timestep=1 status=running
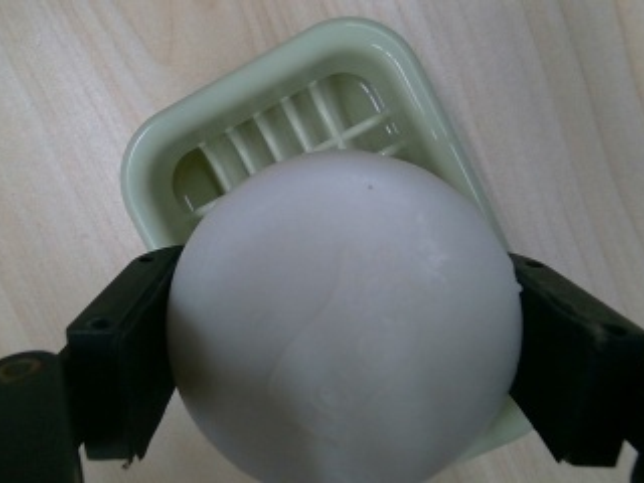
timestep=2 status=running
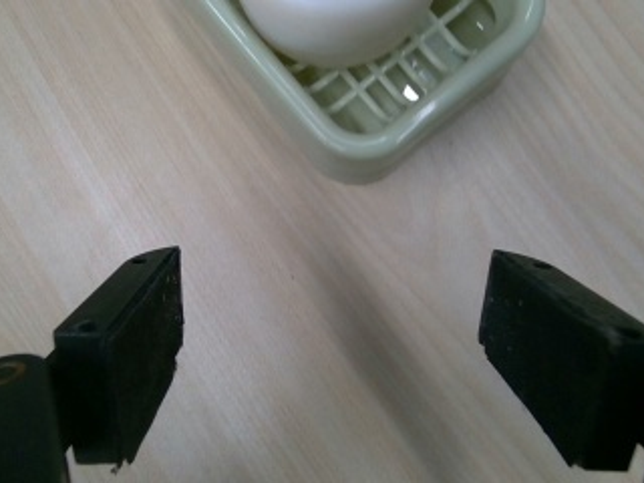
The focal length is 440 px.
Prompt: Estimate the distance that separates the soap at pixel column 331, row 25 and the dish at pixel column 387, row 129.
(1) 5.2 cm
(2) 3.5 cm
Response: (2) 3.5 cm

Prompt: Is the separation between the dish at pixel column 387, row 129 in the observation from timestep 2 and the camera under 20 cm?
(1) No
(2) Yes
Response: (2) Yes

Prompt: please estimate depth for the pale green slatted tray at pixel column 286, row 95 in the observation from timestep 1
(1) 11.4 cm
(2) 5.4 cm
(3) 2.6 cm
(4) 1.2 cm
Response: (1) 11.4 cm

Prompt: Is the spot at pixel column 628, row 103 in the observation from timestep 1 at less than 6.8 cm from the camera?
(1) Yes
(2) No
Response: (2) No

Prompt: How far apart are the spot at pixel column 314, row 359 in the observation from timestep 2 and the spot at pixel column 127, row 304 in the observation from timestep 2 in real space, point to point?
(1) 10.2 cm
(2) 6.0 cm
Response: (1) 10.2 cm

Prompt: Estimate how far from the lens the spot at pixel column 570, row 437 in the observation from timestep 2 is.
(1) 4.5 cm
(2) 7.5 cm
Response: (2) 7.5 cm

